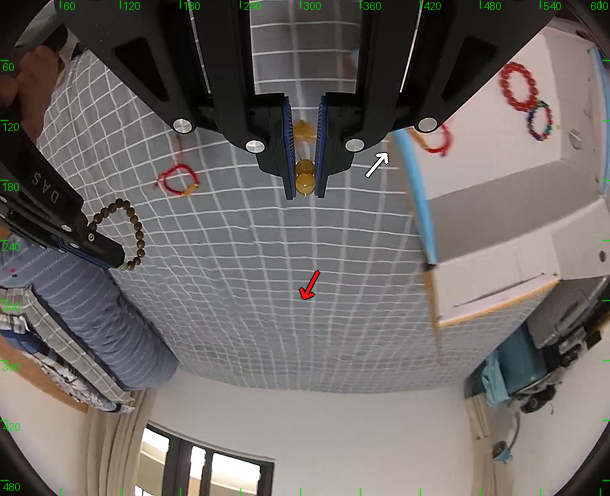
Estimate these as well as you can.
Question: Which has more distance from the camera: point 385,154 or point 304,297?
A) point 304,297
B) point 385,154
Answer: A

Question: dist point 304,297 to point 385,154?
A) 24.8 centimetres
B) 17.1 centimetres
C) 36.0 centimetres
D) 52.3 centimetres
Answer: C

